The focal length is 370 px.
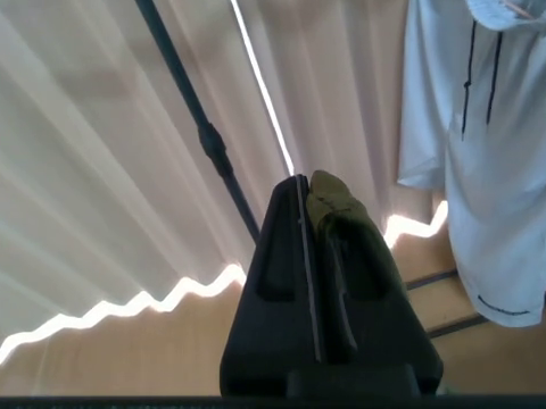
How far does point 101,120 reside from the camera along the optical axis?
0.758m

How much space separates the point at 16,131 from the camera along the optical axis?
0.751 m

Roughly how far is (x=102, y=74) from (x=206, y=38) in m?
0.203

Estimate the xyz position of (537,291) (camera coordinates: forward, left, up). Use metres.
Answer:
(0.642, -0.467, -0.154)

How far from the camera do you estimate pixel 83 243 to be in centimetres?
103.4

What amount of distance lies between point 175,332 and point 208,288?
182 mm

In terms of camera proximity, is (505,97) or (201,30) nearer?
(505,97)

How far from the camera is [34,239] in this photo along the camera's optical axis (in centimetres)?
98.7

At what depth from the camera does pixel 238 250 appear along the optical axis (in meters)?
1.152

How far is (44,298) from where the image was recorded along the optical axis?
1205 mm

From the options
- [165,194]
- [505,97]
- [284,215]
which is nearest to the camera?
[284,215]

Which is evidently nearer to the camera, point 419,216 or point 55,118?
point 55,118

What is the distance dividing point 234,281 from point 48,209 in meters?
0.621

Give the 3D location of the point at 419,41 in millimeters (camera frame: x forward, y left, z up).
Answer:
(687, -274, 306)

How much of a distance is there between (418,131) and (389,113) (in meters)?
0.076

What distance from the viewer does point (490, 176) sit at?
22.43 inches

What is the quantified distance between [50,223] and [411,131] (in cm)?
91.2

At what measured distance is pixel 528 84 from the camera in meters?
0.426

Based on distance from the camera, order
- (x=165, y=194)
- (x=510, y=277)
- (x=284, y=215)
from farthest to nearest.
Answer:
(x=165, y=194) → (x=510, y=277) → (x=284, y=215)

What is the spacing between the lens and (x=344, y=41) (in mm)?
702

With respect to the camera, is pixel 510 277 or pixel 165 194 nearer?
pixel 510 277

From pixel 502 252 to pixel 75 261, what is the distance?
107.3cm

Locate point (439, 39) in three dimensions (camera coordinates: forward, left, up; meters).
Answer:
(0.638, -0.290, 0.288)
